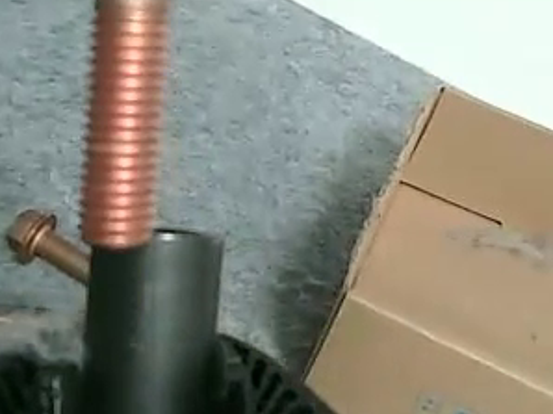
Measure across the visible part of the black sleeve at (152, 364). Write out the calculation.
Actual size ≈ 1.9 cm
Edge pixels: (81, 361), (222, 367)
Apparent size = √((222 - 81)² + (367 - 361)²) = 141 px
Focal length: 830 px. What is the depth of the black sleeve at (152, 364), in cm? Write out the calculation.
Depth = focal length × actual size / apparent size = 830 × 1.9 / 141 = 11.2 cm
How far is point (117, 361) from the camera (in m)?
0.107
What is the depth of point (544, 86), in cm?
45.5
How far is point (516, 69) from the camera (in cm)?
46.1
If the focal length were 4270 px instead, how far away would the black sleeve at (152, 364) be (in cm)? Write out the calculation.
Depth = focal length × actual size / apparent size = 4270 × 1.9 / 141 = 57.5 cm
